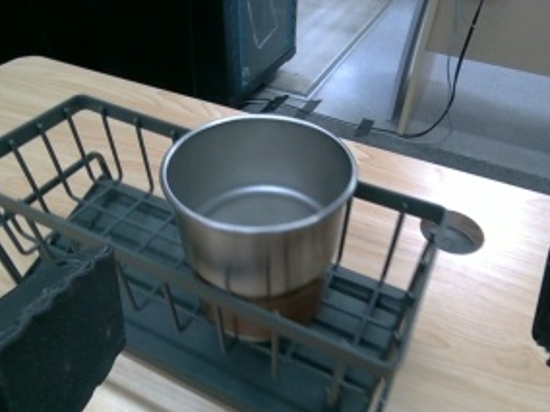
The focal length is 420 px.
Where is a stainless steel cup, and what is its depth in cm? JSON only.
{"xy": [260, 171], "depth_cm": 21.4}
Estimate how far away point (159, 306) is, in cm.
24.8
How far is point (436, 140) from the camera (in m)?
1.631
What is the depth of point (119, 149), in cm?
39.7
